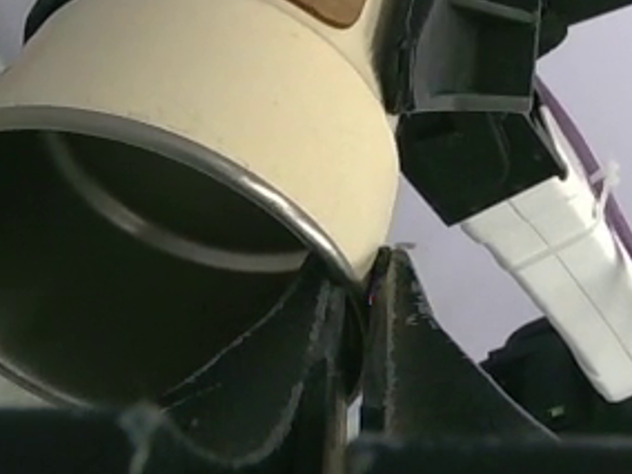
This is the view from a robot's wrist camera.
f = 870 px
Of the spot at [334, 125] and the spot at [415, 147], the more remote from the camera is the spot at [415, 147].
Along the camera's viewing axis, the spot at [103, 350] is 177 mm out.
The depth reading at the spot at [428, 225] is 840 mm.
